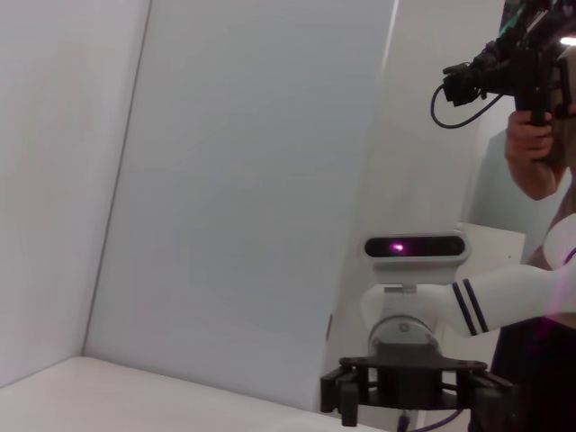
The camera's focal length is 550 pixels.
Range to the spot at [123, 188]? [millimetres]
906 millimetres

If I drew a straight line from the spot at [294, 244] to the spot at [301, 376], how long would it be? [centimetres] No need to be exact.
21 centimetres

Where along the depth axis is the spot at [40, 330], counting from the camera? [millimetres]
762 millimetres

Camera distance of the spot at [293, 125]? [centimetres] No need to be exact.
88 centimetres

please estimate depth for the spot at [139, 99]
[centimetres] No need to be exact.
91 centimetres

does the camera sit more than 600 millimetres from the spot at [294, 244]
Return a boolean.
true

